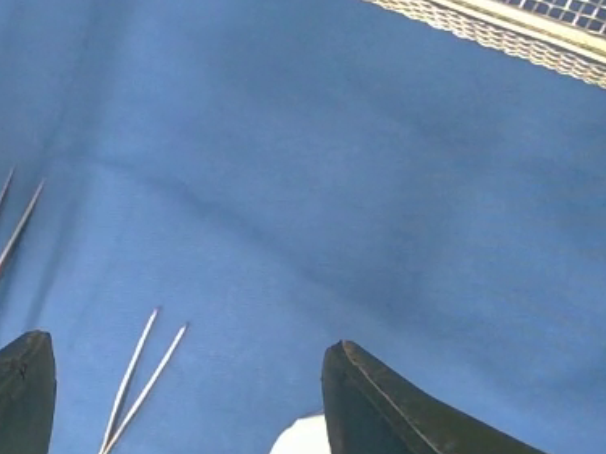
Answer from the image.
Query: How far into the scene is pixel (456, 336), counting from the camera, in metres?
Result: 0.292 m
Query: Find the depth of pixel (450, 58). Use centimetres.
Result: 29.4 cm
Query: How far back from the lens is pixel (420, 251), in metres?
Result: 0.295 m
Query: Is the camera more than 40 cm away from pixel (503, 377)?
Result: no
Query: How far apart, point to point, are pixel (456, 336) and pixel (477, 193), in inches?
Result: 2.3 in
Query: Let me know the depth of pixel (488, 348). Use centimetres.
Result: 28.9 cm
